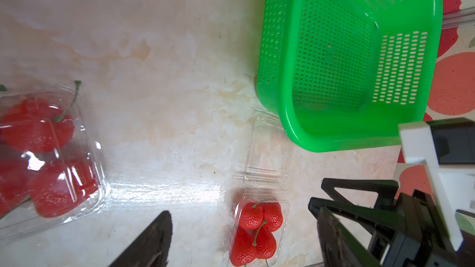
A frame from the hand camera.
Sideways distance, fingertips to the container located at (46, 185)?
14.2 cm to the left, roughly.
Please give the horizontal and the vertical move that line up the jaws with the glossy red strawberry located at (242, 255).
Move 0.1 cm to the right and 18.5 cm down to align with the glossy red strawberry located at (242, 255).
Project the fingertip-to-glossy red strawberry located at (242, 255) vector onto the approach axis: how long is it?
Something like 7.9 cm.
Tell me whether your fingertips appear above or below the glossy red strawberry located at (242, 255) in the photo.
In the photo, the fingertips are above the glossy red strawberry located at (242, 255).
